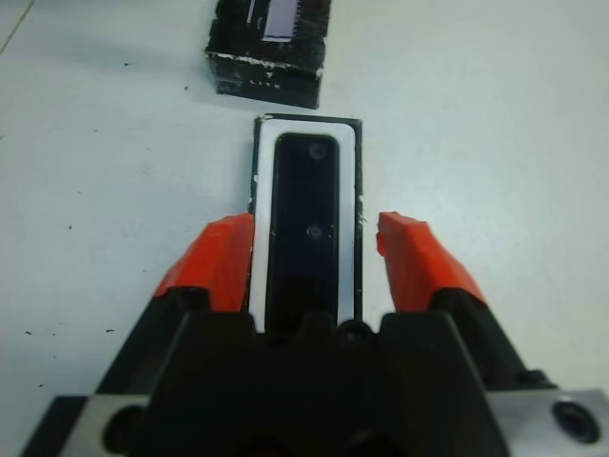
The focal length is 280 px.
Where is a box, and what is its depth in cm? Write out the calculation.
Position in the image: (265, 51)
Opposite edges: (210, 39), (324, 54)
Size in pixels = sqrt((324 - 210)^2 + (54 - 39)^2) = 115 px
Physical size: about 5.2 cm
Depth = focal length * physical size / size in pixels = 280 * 5.2 / 115 = 12.7 cm
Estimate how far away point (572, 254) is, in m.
0.153
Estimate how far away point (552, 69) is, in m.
0.173
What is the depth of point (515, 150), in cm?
16.0
